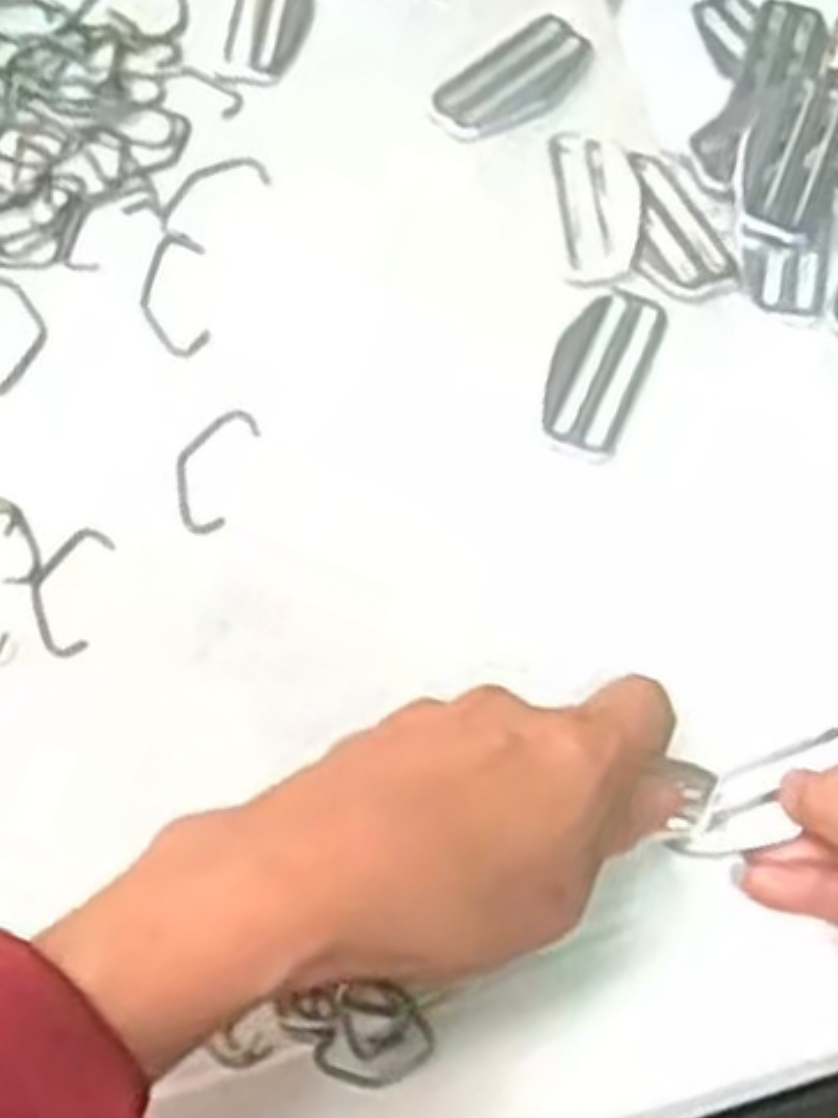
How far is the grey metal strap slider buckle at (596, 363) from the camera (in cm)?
51.7
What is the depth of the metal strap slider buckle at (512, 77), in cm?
56.4
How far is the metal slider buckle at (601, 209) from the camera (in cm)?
54.1
